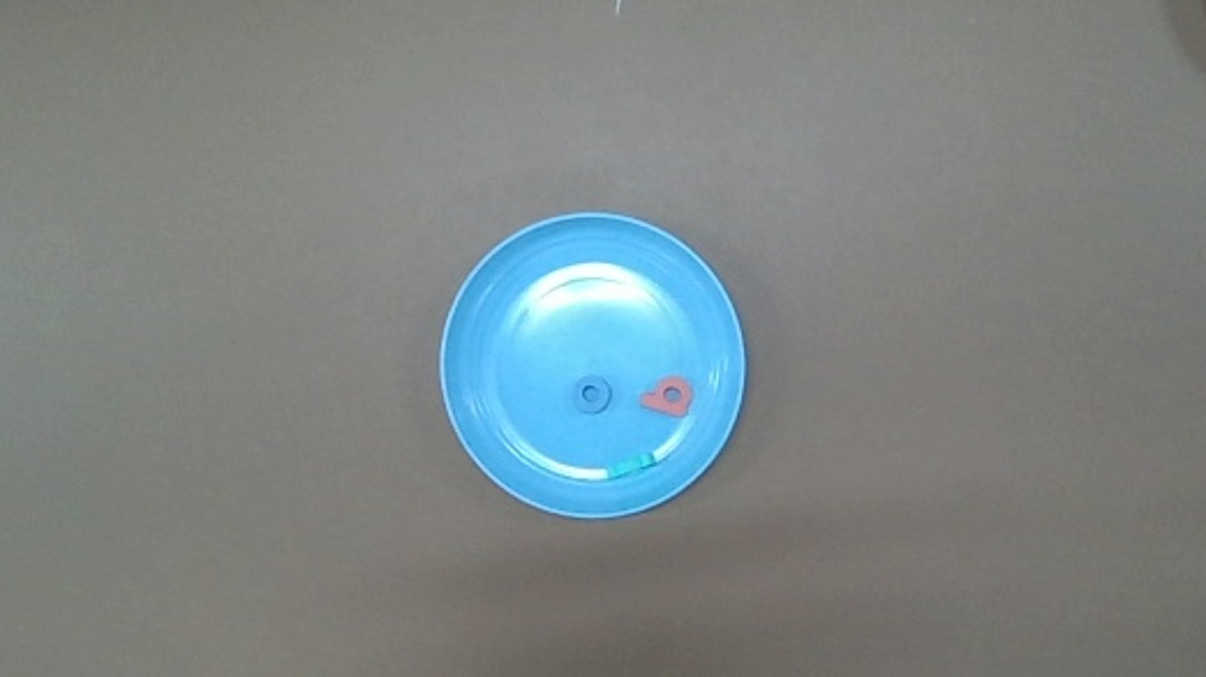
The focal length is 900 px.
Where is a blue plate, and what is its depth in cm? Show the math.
Location: (592, 345)
Edges: (442, 365), (745, 365)
Apparent size = 745 - 442 = 303 px
True size ~ 19.7 cm
Distance = focal length * true size / apparent size = 900 * 19.7 / 303 = 58.5 cm
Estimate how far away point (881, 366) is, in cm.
59.8
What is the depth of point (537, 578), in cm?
61.8
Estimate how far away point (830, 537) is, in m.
0.610
